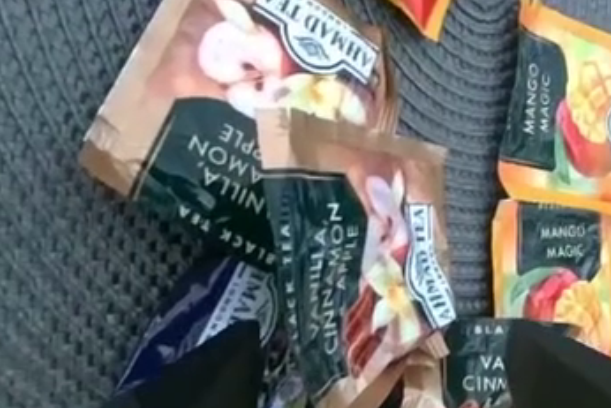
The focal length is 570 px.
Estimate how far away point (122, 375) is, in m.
0.124
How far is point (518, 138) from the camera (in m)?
0.181
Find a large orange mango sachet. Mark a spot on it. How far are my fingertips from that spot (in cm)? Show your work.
Where the fingertips would meet: pixel (387, 349), depth ≈ 11.0 cm
Large orange mango sachet: pixel (574, 149), depth ≈ 19.3 cm
Forward = object depth − fingertip depth = 19.3 − 11.0 = 8.3 cm
Right of the fingertips ≈ 7.1 cm
Down from the fingertips ≈ -5.3 cm
Total distance = √(forward² + right² + down²) = √(8.3² + 7.1² + (-5.3)²) = 12.1 cm
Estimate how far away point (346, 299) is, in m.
0.118
